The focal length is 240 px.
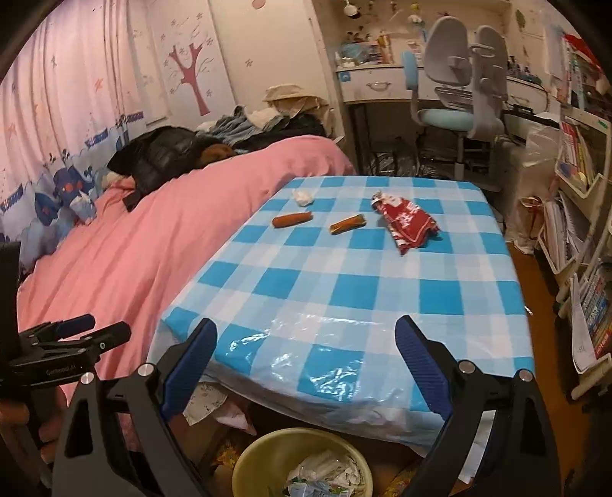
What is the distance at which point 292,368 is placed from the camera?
0.216 meters

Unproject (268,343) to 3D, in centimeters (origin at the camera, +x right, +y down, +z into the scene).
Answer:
(-4.1, 9.5, 24.6)

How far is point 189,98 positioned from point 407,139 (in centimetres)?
163.3

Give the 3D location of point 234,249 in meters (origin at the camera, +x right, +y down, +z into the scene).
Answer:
(-0.130, -0.014, 0.414)

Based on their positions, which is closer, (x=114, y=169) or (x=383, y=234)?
(x=383, y=234)

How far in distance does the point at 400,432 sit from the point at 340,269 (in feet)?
0.725

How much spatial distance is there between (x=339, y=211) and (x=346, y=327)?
262 millimetres

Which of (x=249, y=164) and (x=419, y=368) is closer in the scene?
(x=419, y=368)

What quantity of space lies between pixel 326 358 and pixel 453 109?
98.4cm

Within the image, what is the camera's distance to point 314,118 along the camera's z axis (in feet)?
3.446

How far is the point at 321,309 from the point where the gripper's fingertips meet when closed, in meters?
0.147

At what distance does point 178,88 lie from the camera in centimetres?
121.9

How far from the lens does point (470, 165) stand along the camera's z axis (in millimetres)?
1122

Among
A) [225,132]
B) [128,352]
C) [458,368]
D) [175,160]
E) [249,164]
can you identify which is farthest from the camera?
[225,132]

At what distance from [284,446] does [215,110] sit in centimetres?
174.1

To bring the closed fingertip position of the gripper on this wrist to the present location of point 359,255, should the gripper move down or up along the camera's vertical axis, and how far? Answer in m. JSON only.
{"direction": "up", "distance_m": 0.039}

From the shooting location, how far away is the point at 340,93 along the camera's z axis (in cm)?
102.8

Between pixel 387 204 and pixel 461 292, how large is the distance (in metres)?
0.189

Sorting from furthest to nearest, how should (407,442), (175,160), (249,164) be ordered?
1. (175,160)
2. (249,164)
3. (407,442)

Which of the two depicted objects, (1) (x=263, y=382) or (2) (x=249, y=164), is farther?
(2) (x=249, y=164)

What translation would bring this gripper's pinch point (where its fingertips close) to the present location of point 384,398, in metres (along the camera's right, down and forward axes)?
(0.067, 0.087, 0.041)

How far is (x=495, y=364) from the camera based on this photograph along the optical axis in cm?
15.5

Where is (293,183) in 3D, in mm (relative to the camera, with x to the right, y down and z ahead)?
(-32, -192, 598)

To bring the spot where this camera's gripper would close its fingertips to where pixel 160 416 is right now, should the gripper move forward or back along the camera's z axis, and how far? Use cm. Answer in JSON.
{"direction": "back", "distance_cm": 8.0}

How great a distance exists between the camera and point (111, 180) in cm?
97.1

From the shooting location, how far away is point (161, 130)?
1002 mm

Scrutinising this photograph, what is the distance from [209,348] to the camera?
10.2cm
